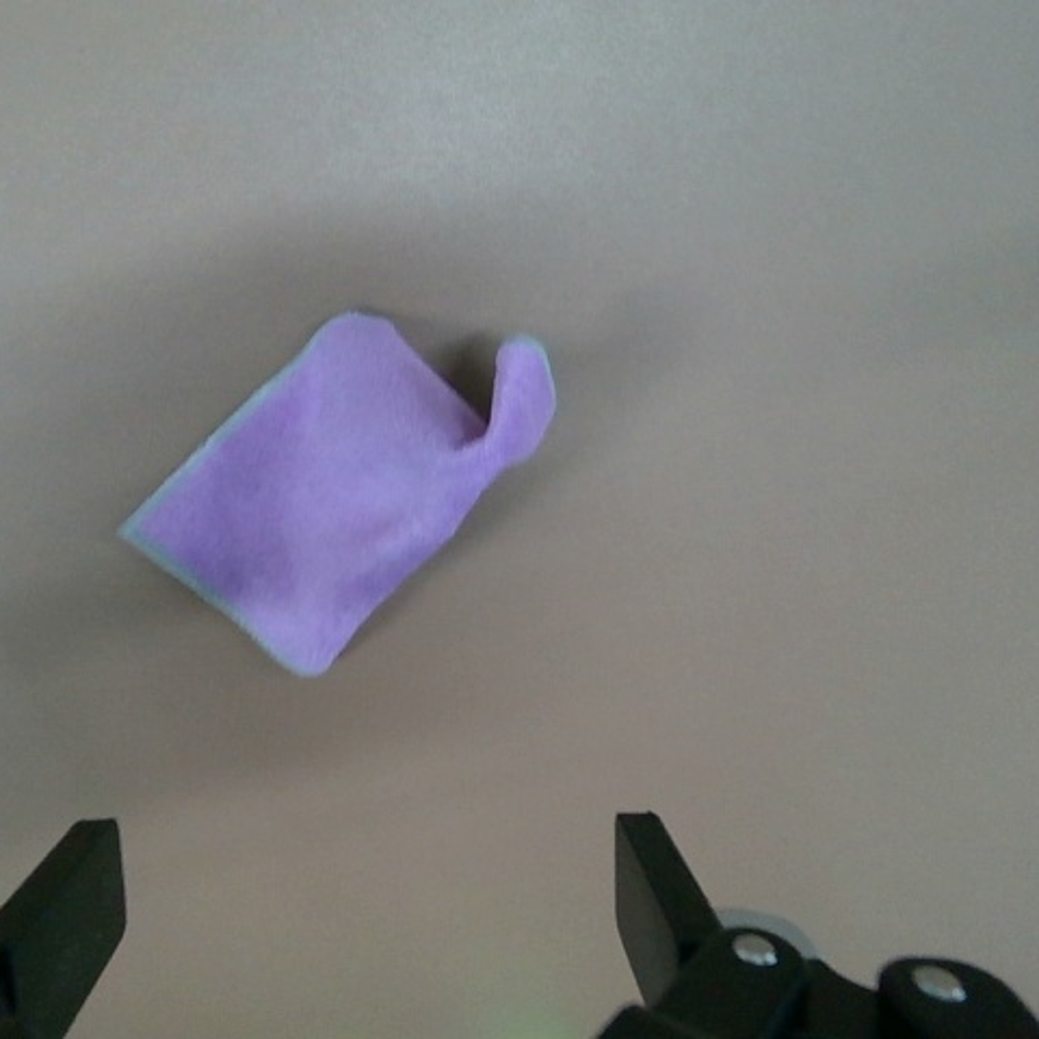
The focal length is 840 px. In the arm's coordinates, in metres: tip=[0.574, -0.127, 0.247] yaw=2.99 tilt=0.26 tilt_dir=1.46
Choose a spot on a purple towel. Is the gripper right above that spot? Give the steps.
Purple towel: at (351, 466)
Going straight down, the gripper lands at: (390, 482)
Gap right in the picture ~ -0.017 m
Gap up in the picture ~ 0.001 m
Picture right, in the arm's axes = (cos(yaw), sin(yaw)) = (cos(2.99), sin(2.99)) = (-0.989, 0.151)
Picture up, in the arm's axes = (-sin(yaw), cos(yaw)) = (-0.151, -0.989)
Move = gap right * picture right + gap up * picture up = -0.017 * (-0.989, 0.151) + 0.001 * (-0.151, -0.989) = (0.017, -0.004) m
New position = tip + move = (0.574, -0.127) + (0.017, -0.004) = (0.591, -0.131) m
Distance to move = sqrt(0.017**2 + (-0.004)**2) = 0.017 m
Lined up (within 0.02 m)? 0.017 < 0.02, so yes
